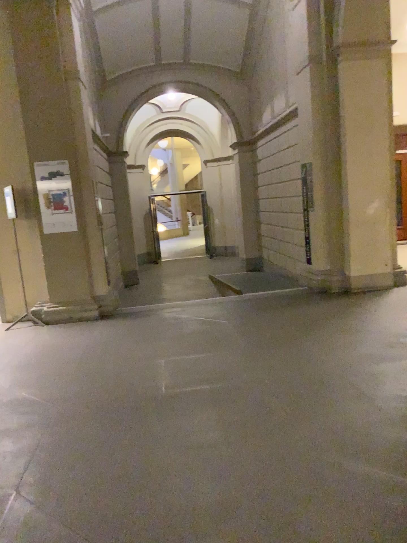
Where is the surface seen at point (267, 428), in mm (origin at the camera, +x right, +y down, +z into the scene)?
(396, 999, 2762)

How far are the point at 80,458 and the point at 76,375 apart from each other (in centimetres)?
136

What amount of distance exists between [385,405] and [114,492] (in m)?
1.76

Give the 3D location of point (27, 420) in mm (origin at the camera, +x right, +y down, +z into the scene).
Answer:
(-1227, 1082, 3154)

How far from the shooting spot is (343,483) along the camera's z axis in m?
2.19

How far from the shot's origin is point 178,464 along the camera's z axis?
2475 millimetres

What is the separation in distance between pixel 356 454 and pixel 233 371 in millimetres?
1430

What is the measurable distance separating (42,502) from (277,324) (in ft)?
10.4

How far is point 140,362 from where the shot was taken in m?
4.10

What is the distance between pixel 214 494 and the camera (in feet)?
7.23

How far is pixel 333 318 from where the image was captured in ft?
16.3

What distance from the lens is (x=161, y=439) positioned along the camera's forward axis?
2752mm

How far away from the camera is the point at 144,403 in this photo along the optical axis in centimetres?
326

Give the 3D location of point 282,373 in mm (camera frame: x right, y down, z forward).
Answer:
(632, 858, 3586)

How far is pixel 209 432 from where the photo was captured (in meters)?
2.78

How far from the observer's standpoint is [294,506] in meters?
2.06
